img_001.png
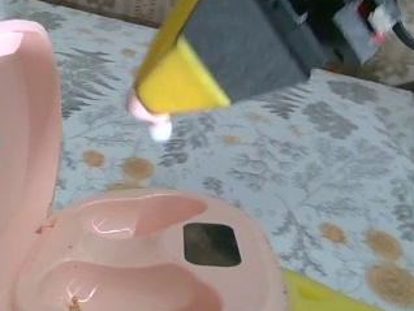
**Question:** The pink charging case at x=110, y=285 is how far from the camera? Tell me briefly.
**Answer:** 71 millimeters or so.

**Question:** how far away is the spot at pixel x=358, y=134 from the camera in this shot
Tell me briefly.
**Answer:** 551 millimeters.

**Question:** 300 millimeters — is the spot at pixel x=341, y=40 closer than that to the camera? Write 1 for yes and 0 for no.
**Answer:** 1

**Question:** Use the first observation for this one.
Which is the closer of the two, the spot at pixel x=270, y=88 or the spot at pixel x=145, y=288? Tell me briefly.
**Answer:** That's the spot at pixel x=145, y=288.

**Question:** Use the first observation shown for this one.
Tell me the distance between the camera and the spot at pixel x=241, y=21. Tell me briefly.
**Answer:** 198 millimeters from the camera.

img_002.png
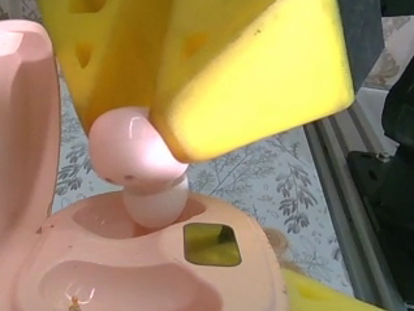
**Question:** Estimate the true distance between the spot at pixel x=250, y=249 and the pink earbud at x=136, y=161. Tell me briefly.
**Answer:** I'd say 22 millimeters.

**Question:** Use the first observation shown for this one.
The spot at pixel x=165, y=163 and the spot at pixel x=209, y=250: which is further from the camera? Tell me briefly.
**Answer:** I'd go with the spot at pixel x=165, y=163.

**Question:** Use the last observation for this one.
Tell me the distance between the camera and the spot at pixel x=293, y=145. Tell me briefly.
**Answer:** It's about 570 millimeters away.

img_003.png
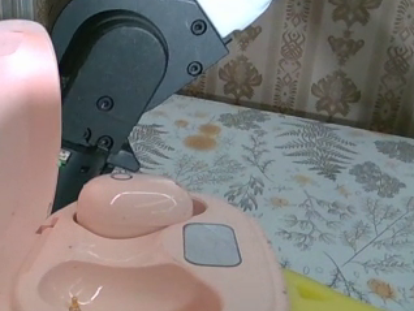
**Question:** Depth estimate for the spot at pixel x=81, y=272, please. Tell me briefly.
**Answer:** Its depth is about 72 millimeters.

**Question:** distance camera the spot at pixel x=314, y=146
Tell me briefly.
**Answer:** I'd say 654 millimeters.

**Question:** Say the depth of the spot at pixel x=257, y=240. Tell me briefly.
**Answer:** It's about 84 millimeters away.

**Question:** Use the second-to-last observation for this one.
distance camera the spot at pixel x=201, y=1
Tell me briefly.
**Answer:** The spot at pixel x=201, y=1 sits about 84 millimeters away.

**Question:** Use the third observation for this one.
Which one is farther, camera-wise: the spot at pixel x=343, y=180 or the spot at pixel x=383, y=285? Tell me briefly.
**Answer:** The spot at pixel x=343, y=180 is the more distant one.

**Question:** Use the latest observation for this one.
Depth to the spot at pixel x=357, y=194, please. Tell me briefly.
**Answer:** Its depth is about 564 millimeters.

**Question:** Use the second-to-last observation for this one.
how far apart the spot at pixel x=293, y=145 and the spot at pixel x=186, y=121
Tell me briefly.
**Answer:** Looks like 497 millimeters.

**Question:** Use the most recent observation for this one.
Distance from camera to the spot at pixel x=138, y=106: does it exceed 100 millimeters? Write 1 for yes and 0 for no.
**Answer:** 1

